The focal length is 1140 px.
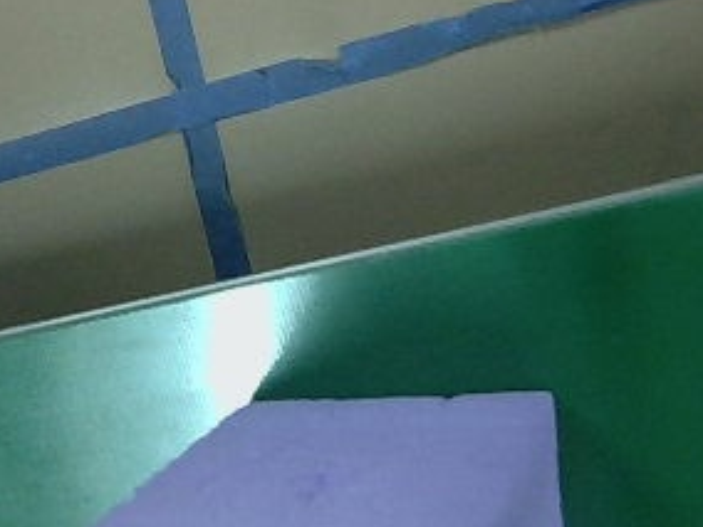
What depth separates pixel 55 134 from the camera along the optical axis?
0.985 feet

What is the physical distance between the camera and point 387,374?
0.685 ft

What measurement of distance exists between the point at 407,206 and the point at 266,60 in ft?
0.164

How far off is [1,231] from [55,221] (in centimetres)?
1.7

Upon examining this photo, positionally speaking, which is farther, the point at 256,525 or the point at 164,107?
the point at 164,107

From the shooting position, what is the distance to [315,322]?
0.693 feet

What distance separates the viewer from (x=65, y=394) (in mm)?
231

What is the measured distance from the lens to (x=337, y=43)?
0.272 m

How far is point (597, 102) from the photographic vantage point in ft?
0.834

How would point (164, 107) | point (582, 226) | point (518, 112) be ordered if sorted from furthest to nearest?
1. point (164, 107)
2. point (518, 112)
3. point (582, 226)

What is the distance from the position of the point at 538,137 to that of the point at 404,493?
115mm

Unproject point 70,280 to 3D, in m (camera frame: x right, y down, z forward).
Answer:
(-0.074, 0.004, 0.306)

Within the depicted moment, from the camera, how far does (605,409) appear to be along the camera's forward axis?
19.7 centimetres

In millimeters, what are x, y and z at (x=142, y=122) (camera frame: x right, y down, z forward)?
(-53, -36, 291)

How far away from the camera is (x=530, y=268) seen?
197 mm

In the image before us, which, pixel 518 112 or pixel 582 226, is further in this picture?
pixel 518 112

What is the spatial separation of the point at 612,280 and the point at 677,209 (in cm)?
1.6

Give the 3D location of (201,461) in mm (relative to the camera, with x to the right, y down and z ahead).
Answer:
(-25, 33, 197)

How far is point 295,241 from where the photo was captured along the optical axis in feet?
0.930

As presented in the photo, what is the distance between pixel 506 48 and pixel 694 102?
44mm

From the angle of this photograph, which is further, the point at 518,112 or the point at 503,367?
the point at 518,112

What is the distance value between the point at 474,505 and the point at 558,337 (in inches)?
1.74

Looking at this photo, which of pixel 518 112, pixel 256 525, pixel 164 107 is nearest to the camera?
pixel 256 525
